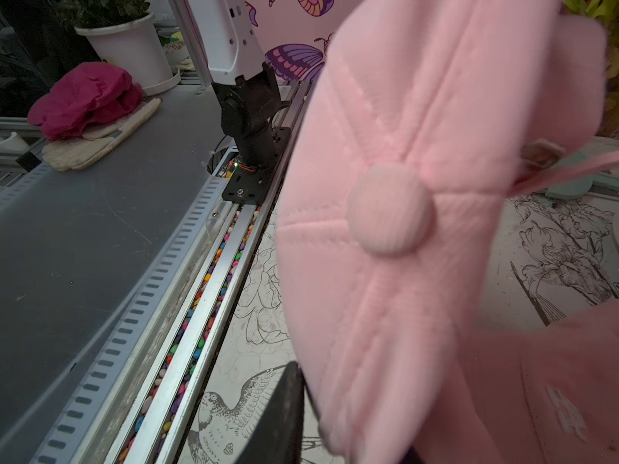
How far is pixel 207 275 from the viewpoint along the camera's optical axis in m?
0.365

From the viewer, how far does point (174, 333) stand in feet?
1.051

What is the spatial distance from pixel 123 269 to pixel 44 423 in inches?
6.50

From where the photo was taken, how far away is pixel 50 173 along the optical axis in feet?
1.805

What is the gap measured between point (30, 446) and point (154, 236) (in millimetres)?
235

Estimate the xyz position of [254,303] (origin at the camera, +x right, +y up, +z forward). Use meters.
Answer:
(-0.067, -0.082, 0.329)

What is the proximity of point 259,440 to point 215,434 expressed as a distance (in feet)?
0.804

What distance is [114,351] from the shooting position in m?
0.315

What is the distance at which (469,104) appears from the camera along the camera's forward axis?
48mm

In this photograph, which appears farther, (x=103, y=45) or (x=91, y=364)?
(x=103, y=45)

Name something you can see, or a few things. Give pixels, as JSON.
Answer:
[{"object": "teal brush", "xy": [572, 186]}]

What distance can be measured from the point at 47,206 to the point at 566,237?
2.667ft

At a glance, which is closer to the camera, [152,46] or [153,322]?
[153,322]

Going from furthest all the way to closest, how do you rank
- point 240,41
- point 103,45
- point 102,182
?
point 103,45, point 102,182, point 240,41

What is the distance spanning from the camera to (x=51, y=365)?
315 mm

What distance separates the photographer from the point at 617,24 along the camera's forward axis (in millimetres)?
320

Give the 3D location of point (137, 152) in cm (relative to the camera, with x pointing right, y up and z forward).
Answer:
(-35.2, 15.3, 56.1)

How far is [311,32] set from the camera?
59.5 cm
